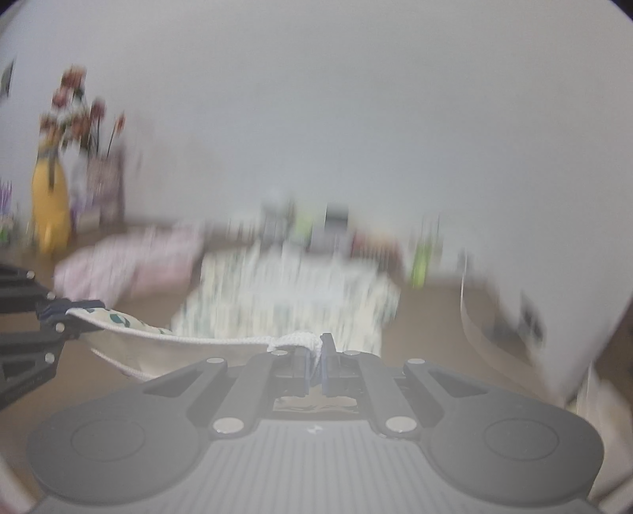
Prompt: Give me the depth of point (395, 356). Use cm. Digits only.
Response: 34.7

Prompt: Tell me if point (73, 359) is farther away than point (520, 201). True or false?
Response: False.

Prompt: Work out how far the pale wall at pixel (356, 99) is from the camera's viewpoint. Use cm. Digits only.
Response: 61.6

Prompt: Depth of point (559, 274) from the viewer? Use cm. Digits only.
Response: 62.4

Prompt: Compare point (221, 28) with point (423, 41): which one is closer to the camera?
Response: point (423, 41)

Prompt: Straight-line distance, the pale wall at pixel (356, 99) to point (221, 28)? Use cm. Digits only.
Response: 46.1

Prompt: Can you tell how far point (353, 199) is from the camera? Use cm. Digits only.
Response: 71.0

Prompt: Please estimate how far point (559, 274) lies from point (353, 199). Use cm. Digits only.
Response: 61.3

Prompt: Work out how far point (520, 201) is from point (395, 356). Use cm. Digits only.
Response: 54.7

